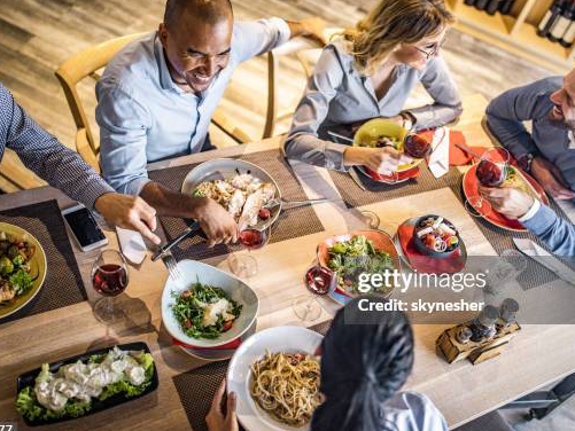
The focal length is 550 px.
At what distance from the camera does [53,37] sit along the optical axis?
3.62 meters

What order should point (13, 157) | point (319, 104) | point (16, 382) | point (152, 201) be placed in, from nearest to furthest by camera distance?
point (16, 382), point (152, 201), point (319, 104), point (13, 157)

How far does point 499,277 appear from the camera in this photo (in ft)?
5.86

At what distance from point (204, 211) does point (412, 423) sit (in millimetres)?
813

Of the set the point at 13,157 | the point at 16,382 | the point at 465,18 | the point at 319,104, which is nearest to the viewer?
the point at 16,382

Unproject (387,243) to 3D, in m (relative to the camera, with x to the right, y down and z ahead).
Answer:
(0.32, 0.09, 1.77)

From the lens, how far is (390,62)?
213cm

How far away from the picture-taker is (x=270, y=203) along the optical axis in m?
1.78

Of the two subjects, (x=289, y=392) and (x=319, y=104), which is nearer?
(x=289, y=392)

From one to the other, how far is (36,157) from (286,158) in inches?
32.8

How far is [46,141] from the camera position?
1790mm

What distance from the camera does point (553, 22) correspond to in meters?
4.13

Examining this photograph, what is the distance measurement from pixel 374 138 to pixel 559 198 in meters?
0.74

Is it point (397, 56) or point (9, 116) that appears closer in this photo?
point (9, 116)

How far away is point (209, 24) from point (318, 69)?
0.60m

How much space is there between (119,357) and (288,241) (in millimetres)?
627

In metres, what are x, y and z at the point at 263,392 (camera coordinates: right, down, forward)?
(-0.06, 0.46, 1.42)

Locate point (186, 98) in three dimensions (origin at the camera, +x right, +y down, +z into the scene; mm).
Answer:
(-352, -410, 1903)

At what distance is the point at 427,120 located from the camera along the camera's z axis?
2.17 m

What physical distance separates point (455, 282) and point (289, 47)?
1.17 meters

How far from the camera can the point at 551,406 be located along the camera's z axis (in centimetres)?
246

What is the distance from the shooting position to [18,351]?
1426 millimetres

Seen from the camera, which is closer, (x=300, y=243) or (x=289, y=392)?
(x=289, y=392)
